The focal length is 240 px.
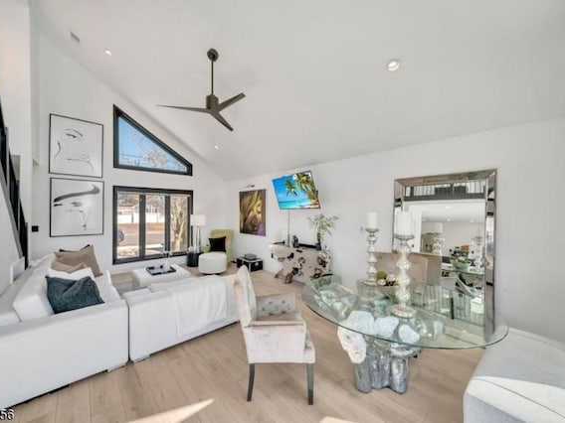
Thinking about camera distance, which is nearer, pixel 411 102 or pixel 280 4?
pixel 280 4

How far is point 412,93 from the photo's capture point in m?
2.70

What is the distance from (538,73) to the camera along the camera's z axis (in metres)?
2.17

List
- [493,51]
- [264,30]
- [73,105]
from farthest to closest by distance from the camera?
[73,105], [264,30], [493,51]

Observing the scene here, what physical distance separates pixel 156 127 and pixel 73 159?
1872 millimetres

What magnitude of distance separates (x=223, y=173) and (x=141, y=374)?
17.5 ft

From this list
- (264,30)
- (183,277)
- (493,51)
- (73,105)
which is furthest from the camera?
(73,105)

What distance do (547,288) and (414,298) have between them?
1.46 meters

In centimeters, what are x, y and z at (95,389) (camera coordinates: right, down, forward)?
(-150, 143, 188)

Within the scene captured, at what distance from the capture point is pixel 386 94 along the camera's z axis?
9.23ft

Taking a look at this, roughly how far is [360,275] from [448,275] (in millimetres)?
1261

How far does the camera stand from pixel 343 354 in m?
2.43

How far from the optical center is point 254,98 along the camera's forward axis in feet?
11.7

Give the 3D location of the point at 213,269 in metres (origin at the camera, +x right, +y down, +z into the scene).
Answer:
(-1.55, 1.29, 5.25)

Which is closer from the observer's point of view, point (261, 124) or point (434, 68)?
point (434, 68)

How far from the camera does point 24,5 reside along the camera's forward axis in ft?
11.4

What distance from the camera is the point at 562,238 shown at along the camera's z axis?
2414 mm

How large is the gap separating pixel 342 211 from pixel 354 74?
87.8 inches

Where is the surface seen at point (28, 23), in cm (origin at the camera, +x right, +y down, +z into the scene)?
(-385, -285, 352)

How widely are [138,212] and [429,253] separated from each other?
6044 millimetres

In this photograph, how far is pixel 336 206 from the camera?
14.4 ft

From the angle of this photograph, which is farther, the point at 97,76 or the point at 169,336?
the point at 97,76

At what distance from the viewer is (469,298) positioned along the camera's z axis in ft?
7.97
